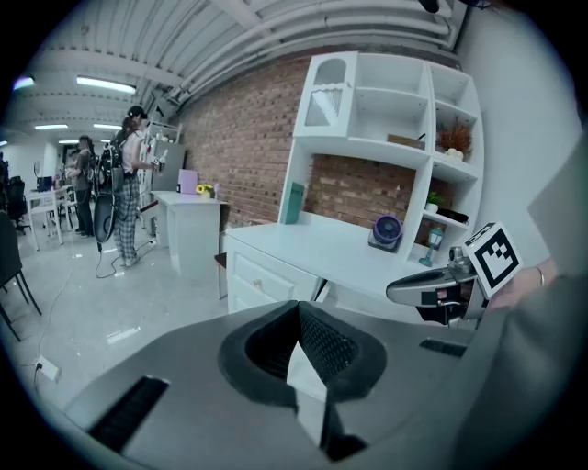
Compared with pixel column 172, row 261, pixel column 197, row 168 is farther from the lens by 429 mm.
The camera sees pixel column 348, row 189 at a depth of 892 mm.
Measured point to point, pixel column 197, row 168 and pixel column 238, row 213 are 1116 mm apart.
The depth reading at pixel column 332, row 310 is 91 mm.
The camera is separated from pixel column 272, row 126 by 1055 mm.
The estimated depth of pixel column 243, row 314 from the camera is 81 mm.
